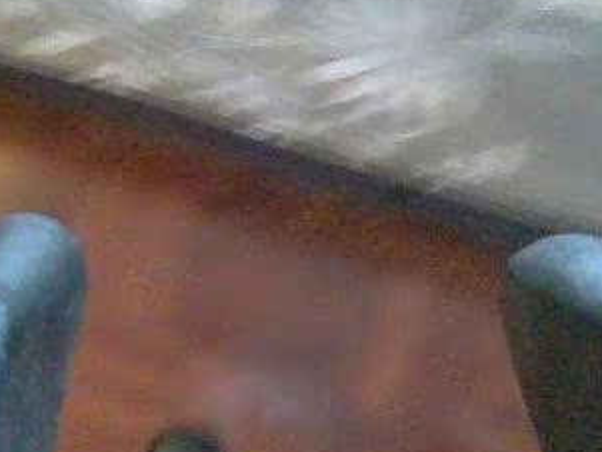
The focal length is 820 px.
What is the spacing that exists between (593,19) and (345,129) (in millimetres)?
164

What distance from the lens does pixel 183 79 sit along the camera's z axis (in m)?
0.451

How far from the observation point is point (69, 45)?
43.9 cm

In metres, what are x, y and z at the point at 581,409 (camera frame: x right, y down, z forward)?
(0.029, 0.019, 0.085)

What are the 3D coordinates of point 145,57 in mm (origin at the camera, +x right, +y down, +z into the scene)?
(-86, -92, 435)

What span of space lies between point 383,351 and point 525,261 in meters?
0.582

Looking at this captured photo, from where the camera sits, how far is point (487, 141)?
0.438m

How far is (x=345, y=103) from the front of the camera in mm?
434

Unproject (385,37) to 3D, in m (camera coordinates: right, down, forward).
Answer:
(0.038, -0.086, 0.373)

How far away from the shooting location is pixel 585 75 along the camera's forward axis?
35.8 cm

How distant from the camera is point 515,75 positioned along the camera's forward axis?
1.229 ft

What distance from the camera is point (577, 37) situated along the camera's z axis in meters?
0.336

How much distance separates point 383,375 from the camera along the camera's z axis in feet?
2.205

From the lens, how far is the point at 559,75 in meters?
0.363
